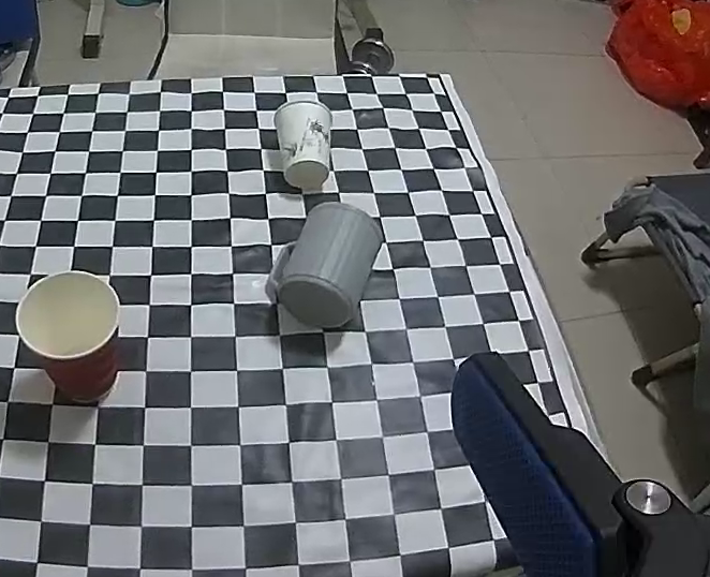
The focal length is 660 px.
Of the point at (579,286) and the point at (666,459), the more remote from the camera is the point at (579,286).
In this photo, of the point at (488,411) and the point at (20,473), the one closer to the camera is the point at (488,411).
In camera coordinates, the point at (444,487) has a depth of 59.3 centimeters.
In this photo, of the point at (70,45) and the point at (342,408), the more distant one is the point at (70,45).
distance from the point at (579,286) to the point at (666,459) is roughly 52.5 centimeters
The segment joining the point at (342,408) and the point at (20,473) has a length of 30.1 centimeters.
